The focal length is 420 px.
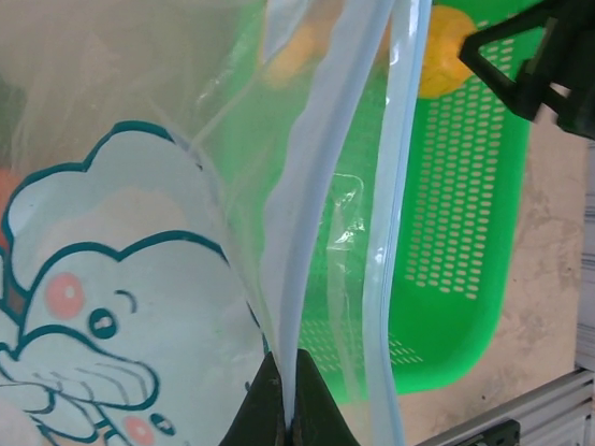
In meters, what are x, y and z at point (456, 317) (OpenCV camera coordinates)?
(0.136, 0.081, 0.362)

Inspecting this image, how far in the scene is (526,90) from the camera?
236mm

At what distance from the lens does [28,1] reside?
24.2 centimetres

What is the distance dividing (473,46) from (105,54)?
0.239 m

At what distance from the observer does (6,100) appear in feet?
0.826

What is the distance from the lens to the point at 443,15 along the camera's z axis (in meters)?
0.336

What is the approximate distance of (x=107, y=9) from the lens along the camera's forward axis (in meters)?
0.266

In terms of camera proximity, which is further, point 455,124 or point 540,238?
point 540,238

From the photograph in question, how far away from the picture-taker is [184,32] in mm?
279

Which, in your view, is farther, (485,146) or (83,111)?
(485,146)

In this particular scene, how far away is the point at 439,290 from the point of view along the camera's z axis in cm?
38.0

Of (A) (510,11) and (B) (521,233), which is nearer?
(A) (510,11)

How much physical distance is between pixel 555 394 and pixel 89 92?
2.326 ft

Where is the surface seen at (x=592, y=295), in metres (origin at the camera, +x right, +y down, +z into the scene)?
(0.466, 0.114, 0.673)

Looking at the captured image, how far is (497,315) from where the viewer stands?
1.161 feet

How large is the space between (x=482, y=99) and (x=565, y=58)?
0.152m

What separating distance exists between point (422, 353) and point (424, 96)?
0.222 metres

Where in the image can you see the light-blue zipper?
(397,185)
